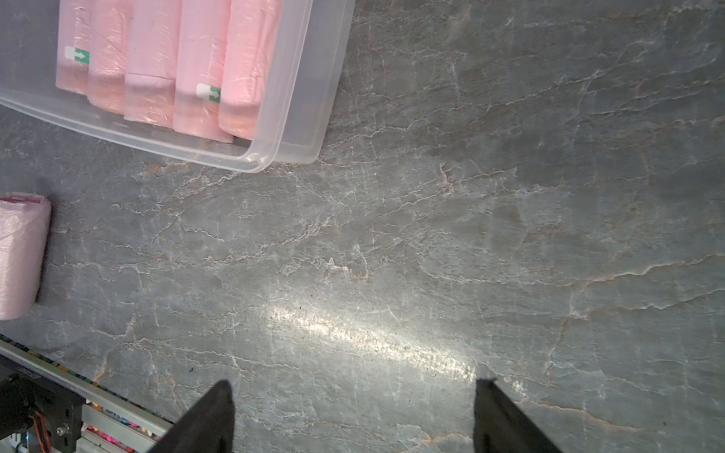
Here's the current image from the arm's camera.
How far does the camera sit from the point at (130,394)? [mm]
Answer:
329 mm
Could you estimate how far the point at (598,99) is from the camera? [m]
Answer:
0.20 m
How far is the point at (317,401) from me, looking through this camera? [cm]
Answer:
27 cm
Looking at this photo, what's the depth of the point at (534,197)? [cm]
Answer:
21 cm
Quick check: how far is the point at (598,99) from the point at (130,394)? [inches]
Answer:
19 in
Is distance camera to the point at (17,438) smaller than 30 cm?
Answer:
no
